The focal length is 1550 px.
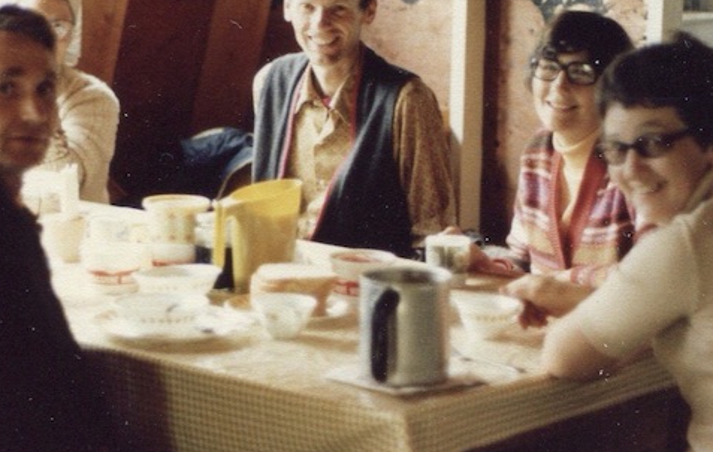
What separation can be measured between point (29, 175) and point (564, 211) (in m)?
1.32

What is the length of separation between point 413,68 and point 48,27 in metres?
3.42

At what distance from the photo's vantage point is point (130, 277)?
2953 mm

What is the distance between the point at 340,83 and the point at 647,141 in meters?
1.51

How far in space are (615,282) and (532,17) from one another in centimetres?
317

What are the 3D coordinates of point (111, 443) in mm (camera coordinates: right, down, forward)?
(-377, 335, 2369)

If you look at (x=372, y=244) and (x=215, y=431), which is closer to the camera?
(x=215, y=431)

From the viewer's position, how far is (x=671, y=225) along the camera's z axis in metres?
2.20

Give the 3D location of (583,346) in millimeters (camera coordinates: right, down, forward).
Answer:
(335, 177, 2302)

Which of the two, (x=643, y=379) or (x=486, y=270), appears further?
(x=486, y=270)

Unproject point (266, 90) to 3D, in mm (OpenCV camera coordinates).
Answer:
(-225, -339, 3868)

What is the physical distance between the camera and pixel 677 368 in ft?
7.49

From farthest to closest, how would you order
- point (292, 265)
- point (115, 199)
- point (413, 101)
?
point (115, 199), point (413, 101), point (292, 265)

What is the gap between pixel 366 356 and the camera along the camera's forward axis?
2.29m

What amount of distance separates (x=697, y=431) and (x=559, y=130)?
0.93 meters

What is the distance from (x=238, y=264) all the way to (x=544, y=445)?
695 millimetres

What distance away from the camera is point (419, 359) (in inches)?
89.5

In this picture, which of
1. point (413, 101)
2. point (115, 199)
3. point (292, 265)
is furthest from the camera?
point (115, 199)

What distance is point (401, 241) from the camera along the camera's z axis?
368cm

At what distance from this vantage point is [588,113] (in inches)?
120

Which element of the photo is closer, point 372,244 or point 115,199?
point 372,244

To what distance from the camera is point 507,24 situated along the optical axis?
5.38m

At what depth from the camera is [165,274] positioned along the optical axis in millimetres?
2811
